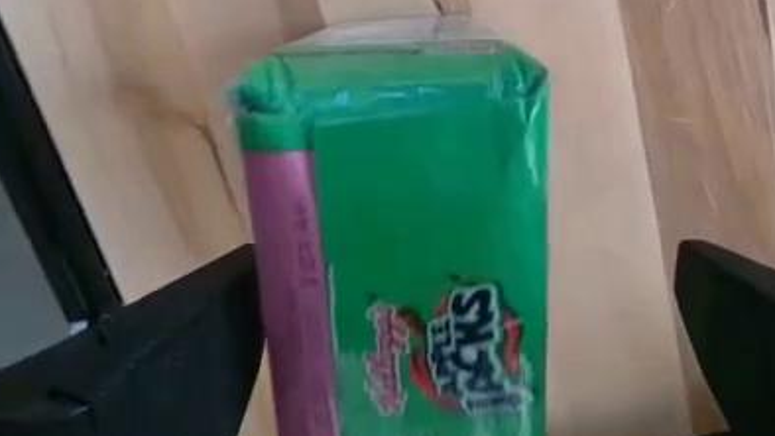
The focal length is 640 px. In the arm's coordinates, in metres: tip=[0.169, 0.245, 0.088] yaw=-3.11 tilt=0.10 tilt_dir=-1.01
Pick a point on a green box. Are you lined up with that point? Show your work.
Green box: pixel (410, 317)
Where the gripper would land: (484, 267)
Error right in the image: about -0.011 m
Error up in the image: about 0.004 m
Image right, in the arm's axes = (cos(yaw), sin(yaw)) = (cos(-3.11), sin(-3.11)) = (-1.000, -0.032)
Image up, in the arm's axes = (-sin(yaw), cos(yaw)) = (0.032, -1.000)
Move = error right * image right + error up * image up = -0.011 * (-1.000, -0.032) + 0.004 * (0.032, -1.000) = (0.011, -0.004) m
New position = tip + move = (0.169, 0.245) + (0.011, -0.004) = (0.180, 0.241) m
Length of the move = sqrt(0.011^2 + (-0.004)^2) = 0.012 m
Lined up (within 0.02 m)? 0.012 < 0.02, so yes
